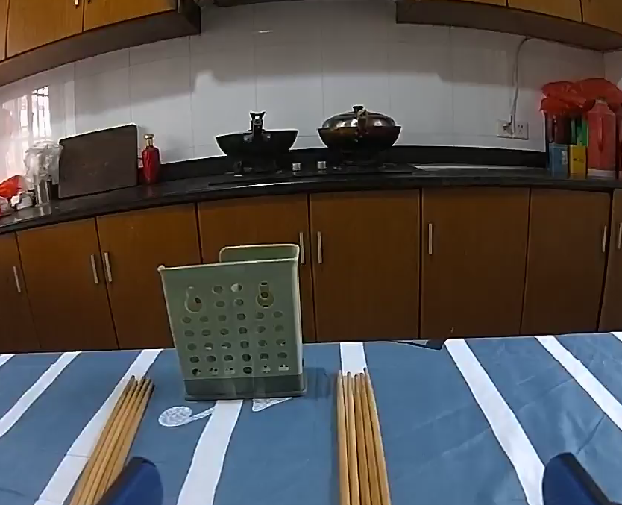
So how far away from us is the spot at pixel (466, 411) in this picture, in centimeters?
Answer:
Maybe 39.8 cm.
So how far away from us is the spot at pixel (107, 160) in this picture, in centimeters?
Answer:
Maybe 197.6 cm.
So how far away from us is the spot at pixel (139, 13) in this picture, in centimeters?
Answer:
Maybe 155.5 cm.
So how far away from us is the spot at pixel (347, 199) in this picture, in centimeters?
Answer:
Maybe 153.0 cm.
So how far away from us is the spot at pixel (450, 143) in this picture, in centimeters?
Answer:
Maybe 205.2 cm.
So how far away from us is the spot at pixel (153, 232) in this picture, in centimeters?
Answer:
Maybe 153.5 cm.
